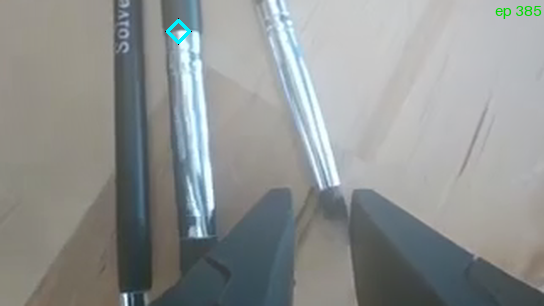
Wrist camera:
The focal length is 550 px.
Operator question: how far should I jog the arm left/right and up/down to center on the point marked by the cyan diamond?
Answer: 3.0 cm to the left and 3.3 cm up
